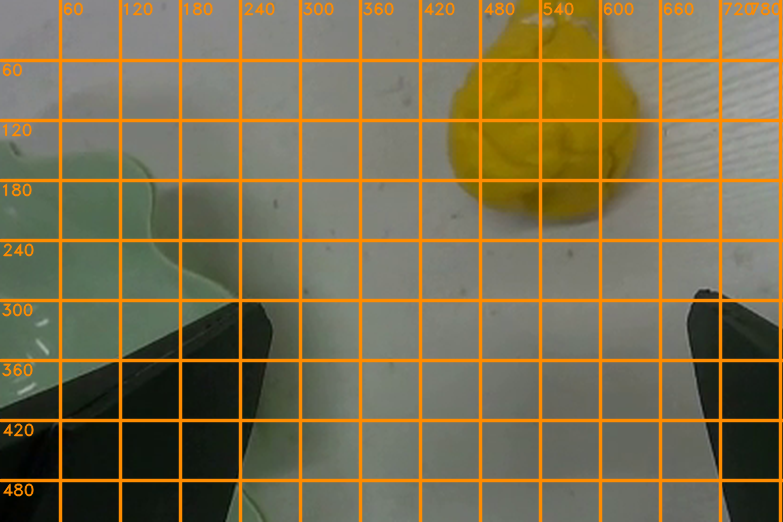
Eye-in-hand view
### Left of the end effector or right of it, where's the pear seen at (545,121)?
right

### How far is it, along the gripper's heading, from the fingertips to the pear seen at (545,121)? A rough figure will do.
77 mm

